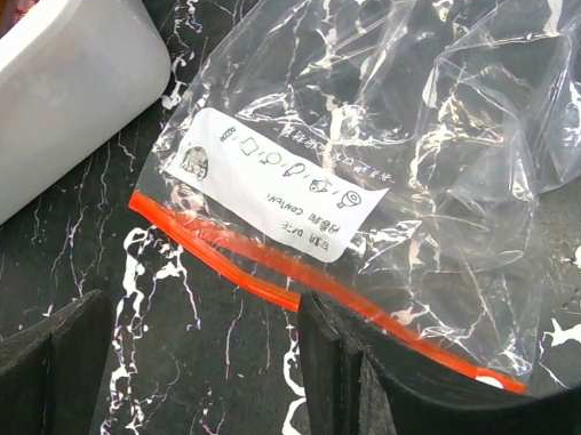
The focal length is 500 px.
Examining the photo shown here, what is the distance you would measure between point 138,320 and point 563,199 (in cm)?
27.9

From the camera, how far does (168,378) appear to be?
1.103ft

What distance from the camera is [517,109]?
302 mm

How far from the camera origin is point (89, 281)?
366 mm

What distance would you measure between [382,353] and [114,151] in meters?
0.331

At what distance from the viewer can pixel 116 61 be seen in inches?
11.83

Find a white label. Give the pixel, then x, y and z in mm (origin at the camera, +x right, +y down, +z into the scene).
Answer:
(272, 184), at (-11, -19, 287)

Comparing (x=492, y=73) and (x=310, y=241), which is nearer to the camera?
(x=310, y=241)

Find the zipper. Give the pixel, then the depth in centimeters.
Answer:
(240, 276), 29.8 centimeters

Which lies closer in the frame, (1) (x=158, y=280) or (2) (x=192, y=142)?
(2) (x=192, y=142)

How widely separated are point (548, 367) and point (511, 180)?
10.3 cm

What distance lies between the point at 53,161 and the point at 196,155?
112 millimetres

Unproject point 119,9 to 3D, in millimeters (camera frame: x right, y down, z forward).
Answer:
(-99, -120, 281)

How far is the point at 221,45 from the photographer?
352 mm

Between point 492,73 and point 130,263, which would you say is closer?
point 492,73

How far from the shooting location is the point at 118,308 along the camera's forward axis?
0.355m

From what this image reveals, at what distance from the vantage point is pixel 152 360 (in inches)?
13.44

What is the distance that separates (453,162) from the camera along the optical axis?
0.308m

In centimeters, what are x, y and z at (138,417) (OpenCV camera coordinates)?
(-10.9, 14.4, 33.8)
